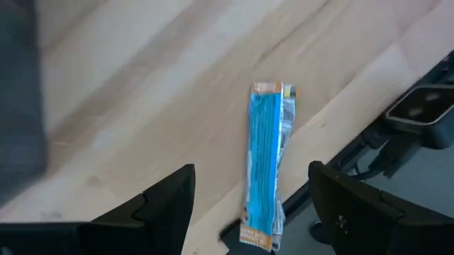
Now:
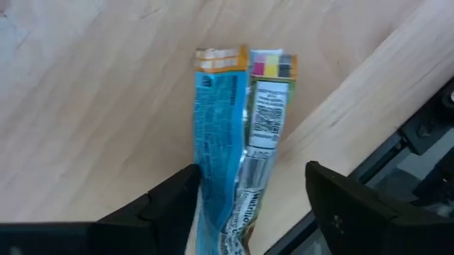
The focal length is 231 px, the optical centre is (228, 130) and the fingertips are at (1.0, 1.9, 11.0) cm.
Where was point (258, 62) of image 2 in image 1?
[283, 89]
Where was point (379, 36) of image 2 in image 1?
[346, 78]
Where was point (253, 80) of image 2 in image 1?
[282, 96]
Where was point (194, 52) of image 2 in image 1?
[253, 82]
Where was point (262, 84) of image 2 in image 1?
[285, 100]
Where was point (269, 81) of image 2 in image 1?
[287, 99]
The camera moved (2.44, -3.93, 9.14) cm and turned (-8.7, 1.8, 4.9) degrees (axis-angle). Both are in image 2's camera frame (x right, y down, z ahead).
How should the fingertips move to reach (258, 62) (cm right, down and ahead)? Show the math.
Match in image 1: (283, 89)
Lens distortion: small
Corrected for the turn = (283, 89) rotated by (8.7, -1.8, -4.9) degrees = (272, 47)
Shift in y = 47 - 62 = -15 px
Pixels from centre = 47 - 130 = -83 px
Depth = (focal length × move down - pixels from centre × move ahead) / shift = (231 × (-3.93) - (-83) × 9.14) / (-15) = (-907.83 - (-758.62)) / (-15) = -149.21 / (-15) = 9.9 cm
Right of the camera = (x - centre x) × depth / focal length = (258 - 228) × 9.9 / 231 = 1.3 cm
Down from the camera = (y - centre y) × depth / focal length = (62 - 130) × 9.9 / 231 = -2.9 cm
Offset = (right, down, depth) - fingertips = (1.3, -2.9, 9.9) - (1.0, 1.9, 11.0) = (0.3, -4.8, -1.1) cm
Between the fingers? no
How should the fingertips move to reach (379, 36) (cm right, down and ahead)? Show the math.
Match in image 1: (346, 78)
Lens distortion: small
Corrected for the turn = (346, 78) rotated by (8.7, -1.8, -4.9) degrees = (336, 31)
Shift in x = 336 - 379 = -43 px
Pixels from centre = 336 - 228 = 108 px
Depth = (focal length × move right - pixels from centre × move ahead) / shift = (231 × 2.44 - 108 × 9.14) / (-43) = (563.64 - 987.12) / (-43) = -423.48 / (-43) = 9.8 cm
Right of the camera = (x - centre x) × depth / focal length = (379 - 228) × 9.8 / 231 = 6.4 cm
Down from the camera = (y - centre y) × depth / focal length = (36 - 130) × 9.8 / 231 = -4.0 cm
Offset = (right, down, depth) - fingertips = (6.4, -4.0, 9.8) - (1.0, 1.9, 11.0) = (5.4, -5.9, -1.2) cm
Between the fingers? no
